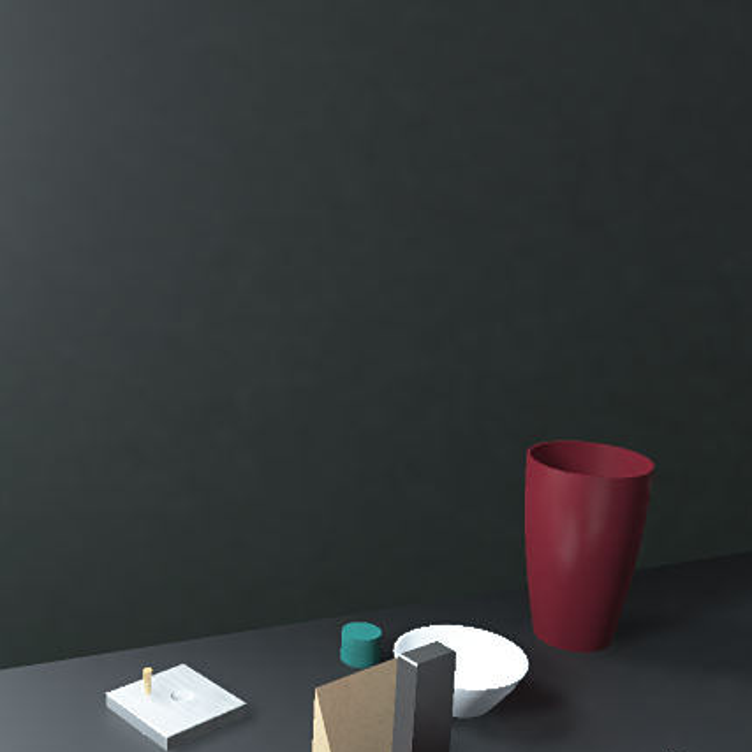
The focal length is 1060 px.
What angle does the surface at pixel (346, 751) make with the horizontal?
64°
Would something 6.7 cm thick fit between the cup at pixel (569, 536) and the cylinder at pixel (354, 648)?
yes
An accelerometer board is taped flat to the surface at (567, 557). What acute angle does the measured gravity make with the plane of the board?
6°
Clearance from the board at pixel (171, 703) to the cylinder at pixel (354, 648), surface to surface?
9.7 cm
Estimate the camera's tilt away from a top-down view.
77°
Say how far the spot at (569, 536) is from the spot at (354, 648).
16.8 cm
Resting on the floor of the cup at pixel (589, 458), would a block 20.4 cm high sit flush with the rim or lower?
no
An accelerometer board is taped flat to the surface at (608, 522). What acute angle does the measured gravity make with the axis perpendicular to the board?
87°
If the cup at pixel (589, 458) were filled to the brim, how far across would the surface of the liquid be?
8.4 cm
